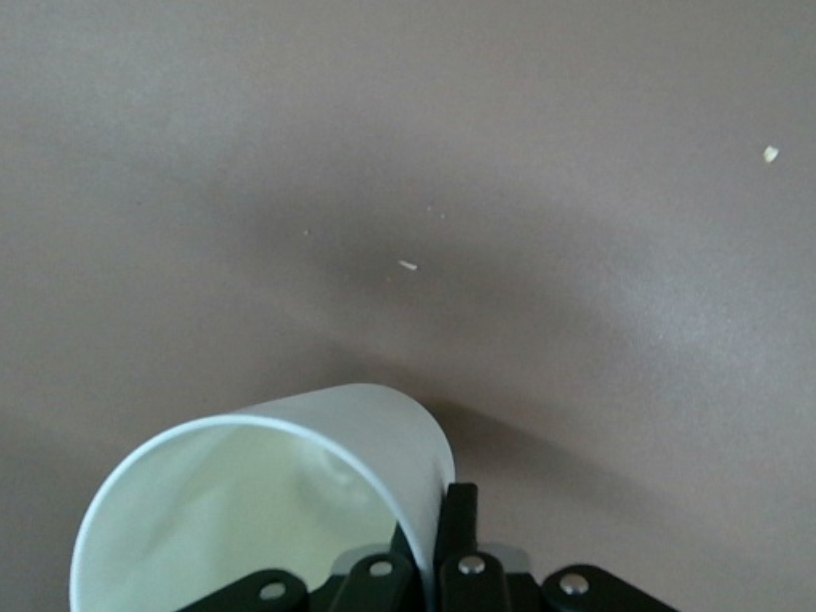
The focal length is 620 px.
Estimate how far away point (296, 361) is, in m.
0.22
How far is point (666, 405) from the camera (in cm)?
20.9
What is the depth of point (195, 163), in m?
0.23
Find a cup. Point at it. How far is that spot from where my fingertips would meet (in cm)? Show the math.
Where the fingertips would meet: at (440, 517), depth: about 16.4 cm
Cup: at (294, 481), depth: about 19.5 cm
Ahead = object depth - fingertip depth = 19.5 - 16.4 = 3.1 cm
Right of the fingertips: about -4.8 cm
Down from the fingertips: about 0.0 cm
Total distance = sqrt(ahead^2 + right^2 + down^2) = sqrt(3.1^2 + (-4.8)^2 + 0.0^2) = 5.7 cm
